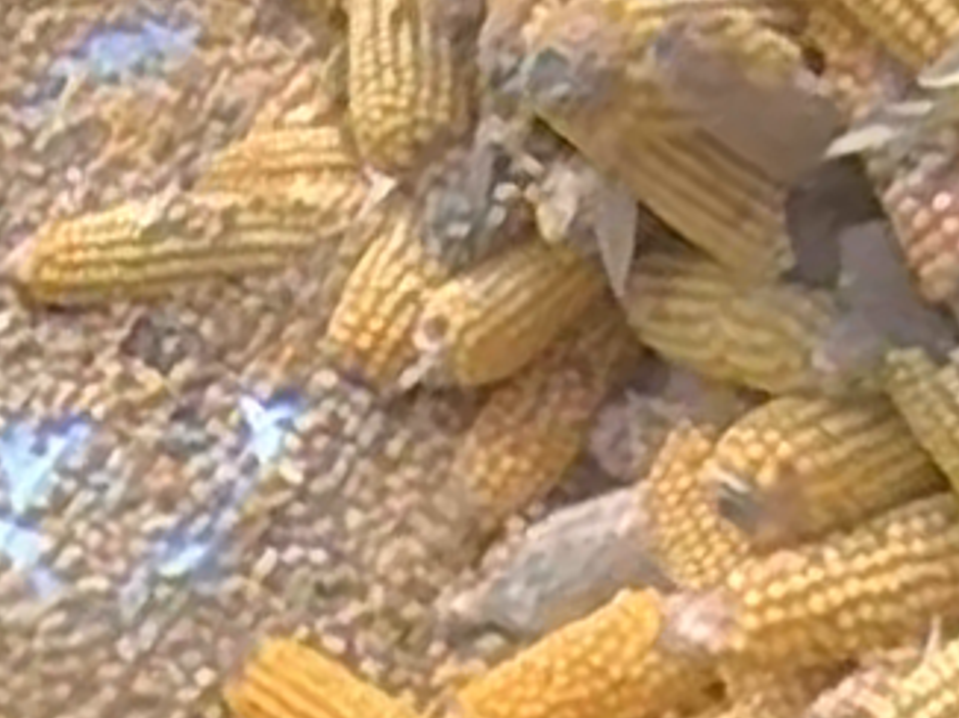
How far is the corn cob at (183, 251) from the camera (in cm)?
91.4
